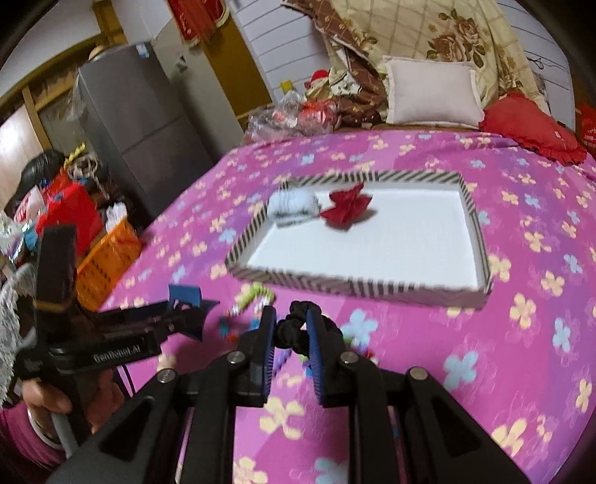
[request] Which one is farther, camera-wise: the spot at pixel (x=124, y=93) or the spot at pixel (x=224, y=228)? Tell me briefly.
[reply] The spot at pixel (x=124, y=93), it's more distant.
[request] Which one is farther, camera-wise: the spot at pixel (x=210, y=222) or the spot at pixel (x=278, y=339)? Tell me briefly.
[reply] The spot at pixel (x=210, y=222), it's more distant.
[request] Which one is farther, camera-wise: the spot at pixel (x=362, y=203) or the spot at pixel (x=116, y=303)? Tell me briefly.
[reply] The spot at pixel (x=116, y=303), it's more distant.
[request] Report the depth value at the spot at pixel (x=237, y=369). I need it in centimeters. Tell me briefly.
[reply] Its depth is about 7.2 centimetres.
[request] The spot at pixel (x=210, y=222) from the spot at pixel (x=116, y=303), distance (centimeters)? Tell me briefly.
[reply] It comes to 32.1 centimetres.
